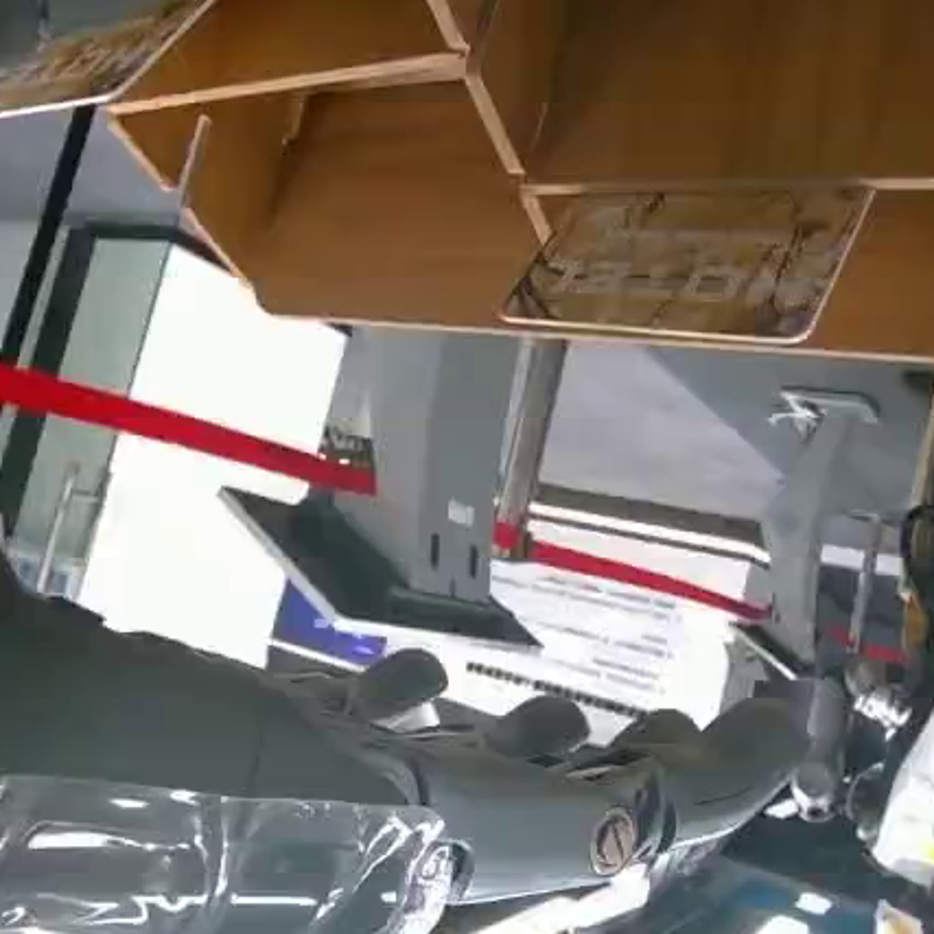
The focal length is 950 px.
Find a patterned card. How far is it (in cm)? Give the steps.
Position in the image: (694, 263)
Edge pixels: (530, 263), (843, 263)
Apparent size = 843 - 530 = 313 px
Actual size ≈ 5.3 cm
Distance from the camera = focal length · actual size / apparent size = 950 · 5.3 / 313 = 16.1 cm
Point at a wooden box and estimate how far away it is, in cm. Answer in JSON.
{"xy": [773, 95], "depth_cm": 16.0}
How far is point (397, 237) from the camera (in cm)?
22.5
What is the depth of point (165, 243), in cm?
292.5
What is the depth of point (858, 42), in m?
0.156
